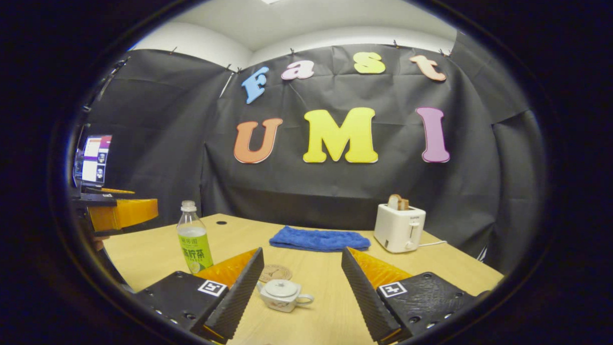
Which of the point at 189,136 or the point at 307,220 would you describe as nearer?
the point at 307,220

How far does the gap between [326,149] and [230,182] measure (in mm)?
633

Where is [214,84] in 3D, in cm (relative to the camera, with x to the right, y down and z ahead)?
(-87.2, -97.0, 113.8)

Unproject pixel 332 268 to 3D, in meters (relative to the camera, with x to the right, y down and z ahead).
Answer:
(0.076, 0.307, 0.380)

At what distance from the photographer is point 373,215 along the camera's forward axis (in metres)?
0.67

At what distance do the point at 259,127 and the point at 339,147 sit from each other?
1.744ft

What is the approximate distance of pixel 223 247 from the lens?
1.478 ft

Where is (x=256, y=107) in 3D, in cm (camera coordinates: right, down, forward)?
(-35.5, -52.4, 102.7)

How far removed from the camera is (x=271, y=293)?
17.9 centimetres

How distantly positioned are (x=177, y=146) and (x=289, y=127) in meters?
0.85

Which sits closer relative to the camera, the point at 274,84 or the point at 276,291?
the point at 276,291

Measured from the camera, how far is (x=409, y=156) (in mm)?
617

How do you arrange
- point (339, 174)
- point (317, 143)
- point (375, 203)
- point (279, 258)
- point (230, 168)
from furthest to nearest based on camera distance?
point (230, 168) > point (317, 143) > point (339, 174) > point (375, 203) > point (279, 258)

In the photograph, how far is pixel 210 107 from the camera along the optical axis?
3.658 feet

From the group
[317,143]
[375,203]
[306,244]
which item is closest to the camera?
[306,244]

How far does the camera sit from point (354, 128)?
75.4 centimetres

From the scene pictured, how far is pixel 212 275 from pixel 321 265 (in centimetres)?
40.9

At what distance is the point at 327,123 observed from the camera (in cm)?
81.2

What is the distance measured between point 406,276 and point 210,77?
1821mm

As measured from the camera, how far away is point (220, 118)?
1116 mm

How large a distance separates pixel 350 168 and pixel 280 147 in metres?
0.40

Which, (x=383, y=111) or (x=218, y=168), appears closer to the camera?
(x=383, y=111)

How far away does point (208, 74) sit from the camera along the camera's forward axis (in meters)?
1.07
